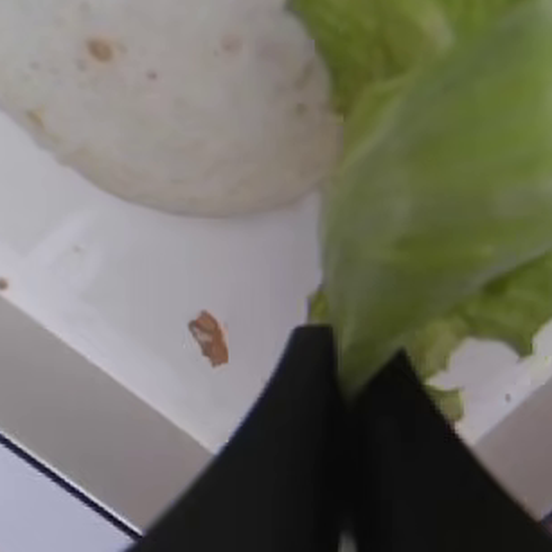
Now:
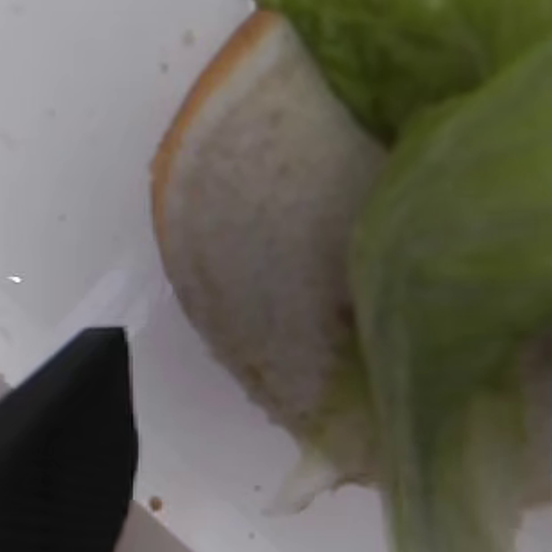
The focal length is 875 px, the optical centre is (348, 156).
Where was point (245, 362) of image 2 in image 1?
[25, 108]
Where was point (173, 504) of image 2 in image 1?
[13, 279]
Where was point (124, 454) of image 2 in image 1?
on the gripper
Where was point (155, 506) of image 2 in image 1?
out of view
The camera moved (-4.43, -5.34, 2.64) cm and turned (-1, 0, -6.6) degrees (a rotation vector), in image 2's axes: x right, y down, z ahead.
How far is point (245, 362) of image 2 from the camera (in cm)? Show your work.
In image 1: (25, 108)
Lens distortion: small
With the camera's turn undone = (25, 108) rotated by (1, 0, 6.6) degrees = (33, 56)
Parallax in y = 56 - 362 = -306 px
Pixels from centre = 56 - 156 = -100 px
Depth = (focal length * move down - pixels from centre * move ahead) / parallax = (875 * (-5.34) - (-100) * 2.64) / (-306) = (-4672.5 - (-264)) / (-306) = -4408.5 / (-306) = 14.4 cm
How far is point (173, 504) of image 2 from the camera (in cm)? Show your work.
In image 1: (13, 279)
Lens distortion: small
With the camera's turn undone = (13, 279) rotated by (1, 0, 6.6) degrees = (3, 224)
Parallax in y = 224 - 504 = -280 px
Pixels from centre = 224 - 156 = 68 px
Depth = (focal length * move down - pixels from centre * move ahead) / parallax = (875 * (-5.34) - 68 * 2.64) / (-280) = (-4672.5 - 179.52) / (-280) = -4852.02 / (-280) = 17.3 cm
